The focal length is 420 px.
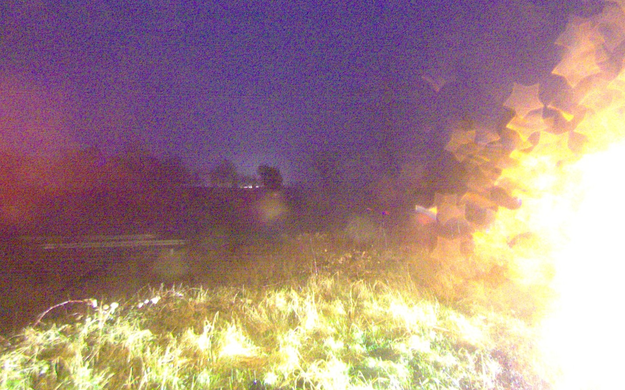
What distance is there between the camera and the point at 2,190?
2705 inches

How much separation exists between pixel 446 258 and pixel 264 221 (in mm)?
52489

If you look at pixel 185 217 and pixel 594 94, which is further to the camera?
pixel 594 94

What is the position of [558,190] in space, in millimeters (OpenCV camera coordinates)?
(15174, -256, 26163)

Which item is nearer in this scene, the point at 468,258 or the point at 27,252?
the point at 468,258

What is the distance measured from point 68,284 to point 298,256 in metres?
19.2

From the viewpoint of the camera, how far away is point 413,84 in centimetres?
233

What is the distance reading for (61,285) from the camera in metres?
24.6

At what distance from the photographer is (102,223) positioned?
59.8 metres

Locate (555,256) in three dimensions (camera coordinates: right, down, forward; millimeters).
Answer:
(5109, 1251, 8934)

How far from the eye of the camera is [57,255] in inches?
1045

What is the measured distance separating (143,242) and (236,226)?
24.2 metres

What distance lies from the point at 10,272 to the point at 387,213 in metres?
65.0

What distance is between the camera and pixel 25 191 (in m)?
71.0

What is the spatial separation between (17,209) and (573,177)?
7644cm

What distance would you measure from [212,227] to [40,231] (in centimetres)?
1703

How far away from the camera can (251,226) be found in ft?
171

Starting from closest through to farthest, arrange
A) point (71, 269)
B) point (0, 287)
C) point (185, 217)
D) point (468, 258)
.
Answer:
point (468, 258), point (0, 287), point (71, 269), point (185, 217)

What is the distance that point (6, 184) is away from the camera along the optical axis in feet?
227

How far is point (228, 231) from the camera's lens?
150 feet

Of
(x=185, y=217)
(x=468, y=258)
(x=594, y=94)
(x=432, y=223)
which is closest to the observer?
(x=468, y=258)

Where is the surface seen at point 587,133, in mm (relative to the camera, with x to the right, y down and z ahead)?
(18258, -3937, 28232)

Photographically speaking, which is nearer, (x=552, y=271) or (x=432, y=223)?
(x=552, y=271)
